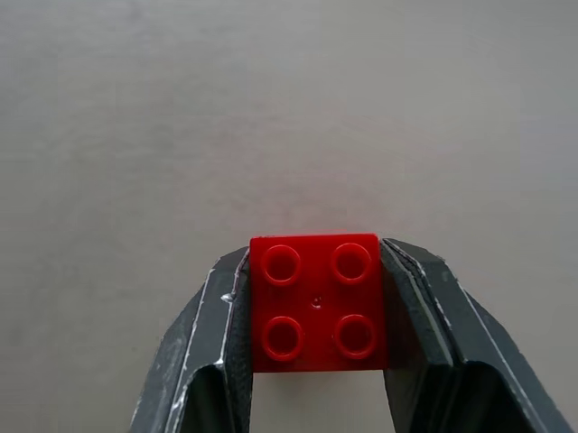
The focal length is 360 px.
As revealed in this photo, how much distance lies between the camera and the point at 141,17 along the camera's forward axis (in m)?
0.153

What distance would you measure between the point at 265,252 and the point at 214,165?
0.060 meters

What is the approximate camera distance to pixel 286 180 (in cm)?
13.2

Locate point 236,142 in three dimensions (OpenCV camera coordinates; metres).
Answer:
(-0.018, -0.028, 0.136)

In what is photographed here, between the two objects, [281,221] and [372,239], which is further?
[281,221]

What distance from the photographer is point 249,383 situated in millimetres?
78

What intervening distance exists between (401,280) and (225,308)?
0.118 ft

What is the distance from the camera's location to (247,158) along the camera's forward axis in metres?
0.134

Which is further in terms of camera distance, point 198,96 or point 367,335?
point 198,96

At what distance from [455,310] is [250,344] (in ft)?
0.142

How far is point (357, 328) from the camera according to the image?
80mm

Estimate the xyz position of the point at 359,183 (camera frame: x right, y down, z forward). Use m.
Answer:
(0.028, -0.012, 0.131)

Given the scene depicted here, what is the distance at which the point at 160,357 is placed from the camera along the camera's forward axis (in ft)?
0.201

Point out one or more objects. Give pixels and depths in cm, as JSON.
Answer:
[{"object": "red cube", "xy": [317, 303], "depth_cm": 8.2}]

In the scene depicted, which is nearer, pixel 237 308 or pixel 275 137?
pixel 237 308

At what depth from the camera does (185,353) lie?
0.061m

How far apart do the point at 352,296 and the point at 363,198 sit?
0.055 meters

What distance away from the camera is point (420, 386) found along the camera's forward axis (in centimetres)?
6.0
